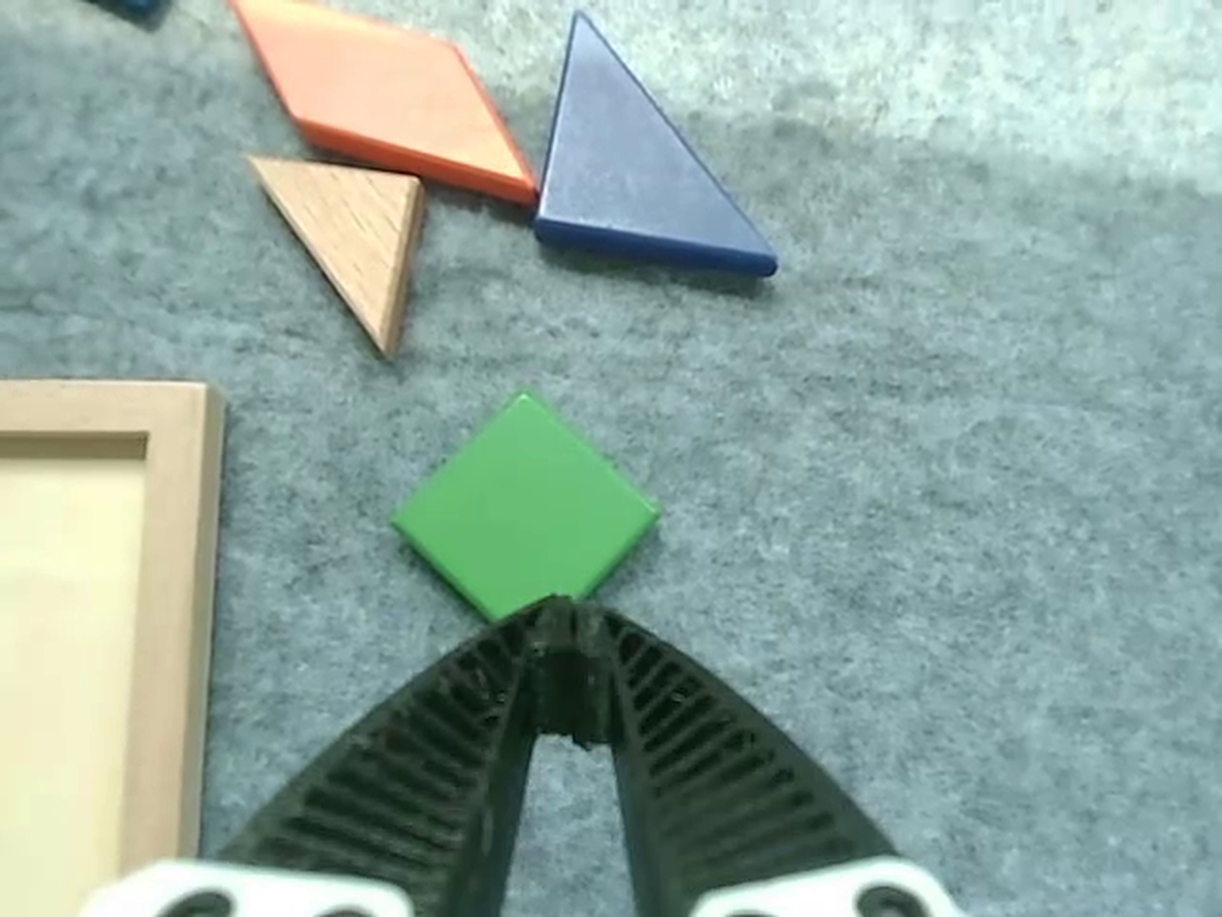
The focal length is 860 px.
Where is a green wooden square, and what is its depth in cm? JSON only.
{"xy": [526, 507], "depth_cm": 15.7}
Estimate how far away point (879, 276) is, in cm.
17.8
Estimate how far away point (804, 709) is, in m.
0.16
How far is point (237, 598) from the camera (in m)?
0.16
